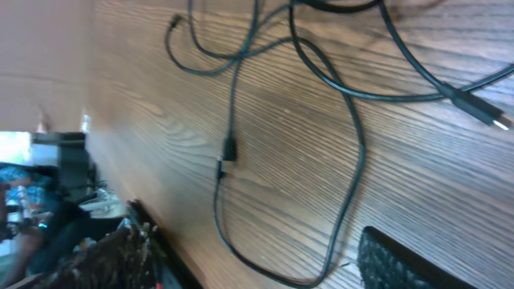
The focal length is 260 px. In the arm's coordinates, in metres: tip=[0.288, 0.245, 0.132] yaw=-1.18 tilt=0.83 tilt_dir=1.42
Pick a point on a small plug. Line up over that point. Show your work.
Small plug: at (479, 108)
Where the gripper would land: (382, 183)
Gap right in the image ≈ 0.055 m
Gap up in the image ≈ 0.053 m
Image right, in the arm's axes = (cos(yaw), sin(yaw)) = (cos(-1.18), sin(-1.18)) = (0.381, -0.925)
Image up, in the arm's axes = (-sin(yaw), cos(yaw)) = (0.925, 0.381)
Move = gap right · image right + gap up · image up = 0.055 · (0.381, -0.925) + 0.053 · (0.925, 0.381) = (0.070, -0.031) m
Goal = tip + move = (0.288, 0.245) + (0.070, -0.031) = (0.358, 0.214) m
Distance to move = √(0.070² + (-0.031)²) = 0.077 m
Lined up before the move (within 0.02 m)? 0.077 ≥ 0.02, so no
